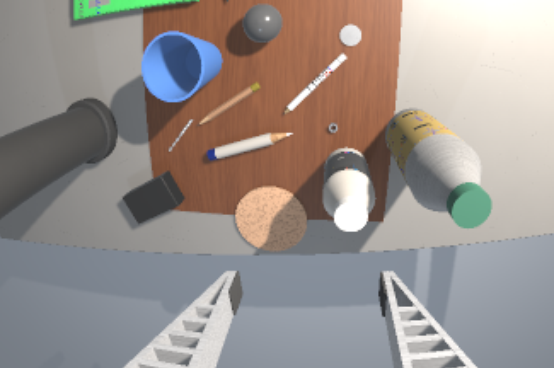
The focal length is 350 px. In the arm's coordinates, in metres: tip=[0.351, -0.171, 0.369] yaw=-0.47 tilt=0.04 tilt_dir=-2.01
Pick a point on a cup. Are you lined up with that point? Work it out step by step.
Cup: pixel (179, 65)
Where the gripper would land: (324, 124)
Error right in the picture ≈ -0.166 m
Error up in the picture ≈ 0.080 m
Picture right, in the arm's axes = (cos(yaw), sin(yaw)) = (cos(-0.47), sin(-0.47)) = (0.892, -0.453)
Picture up, in the arm's axes = (-sin(yaw), cos(yaw)) = (0.453, 0.892)
Move = error right × picture right + error up × picture up = -0.166 × (0.892, -0.453) + 0.080 × (0.453, 0.892) = (-0.112, 0.147) m
Target = tip + move = (0.351, -0.171) + (-0.112, 0.147) = (0.239, -0.024) m
Length of the move = √((-0.112)² + 0.147²) = 0.185 m
Lined up (within 0.02 m)? 0.185 ≥ 0.02, so no
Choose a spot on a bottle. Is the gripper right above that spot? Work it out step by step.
Bottle: pixel (348, 189)
Where the gripper would land: (324, 124)
Error right in the picture ≈ 0.023 m
Error up in the picture ≈ -0.039 m
Picture right, in the arm's axes = (cos(yaw), sin(yaw)) = (cos(-0.47), sin(-0.47)) = (0.892, -0.453)
Picture up, in the arm's axes = (-sin(yaw), cos(yaw)) = (0.453, 0.892)
Move = error right × picture right + error up × picture up = 0.023 × (0.892, -0.453) + (-0.039) × (0.453, 0.892) = (0.003, -0.045) m
Target = tip + move = (0.351, -0.171) + (0.003, -0.045) = (0.354, -0.216) m
Length of the move = √(0.003² + (-0.045)²) = 0.045 m
Lined up (within 0.02 m)? 0.045 ≥ 0.02, so no
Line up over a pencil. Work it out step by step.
Pencil: pixel (230, 103)
Where the gripper would land: (324, 124)
Error right in the picture ≈ -0.110 m
Error up in the picture ≈ 0.031 m
Picture right, in the arm's axes = (cos(yaw), sin(yaw)) = (cos(-0.47), sin(-0.47)) = (0.892, -0.453)
Picture up, in the arm's axes = (-sin(yaw), cos(yaw)) = (0.453, 0.892)
Move = error right × picture right + error up × picture up = -0.110 × (0.892, -0.453) + 0.031 × (0.453, 0.892) = (-0.084, 0.077) m
Target = tip + move = (0.351, -0.171) + (-0.084, 0.077) = (0.267, -0.094) m
Length of the move = √((-0.084)² + 0.077²) = 0.114 m
Lined up already (within 0.02 m)? 0.114 ≥ 0.02, so no
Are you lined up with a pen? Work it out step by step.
Pen: pixel (314, 84)
Where the gripper would land: (324, 124)
Error right in the picture ≈ -0.010 m
Error up in the picture ≈ 0.049 m
Picture right, in the arm's axes = (cos(yaw), sin(yaw)) = (cos(-0.47), sin(-0.47)) = (0.892, -0.453)
Picture up, in the arm's axes = (-sin(yaw), cos(yaw)) = (0.453, 0.892)
Move = error right × picture right + error up × picture up = -0.010 × (0.892, -0.453) + 0.049 × (0.453, 0.892) = (0.013, 0.048) m
Target = tip + move = (0.351, -0.171) + (0.013, 0.048) = (0.364, -0.123) m
Length of the move = √(0.013² + 0.048²) = 0.050 m
Lined up (within 0.02 m)? 0.050 ≥ 0.02, so no
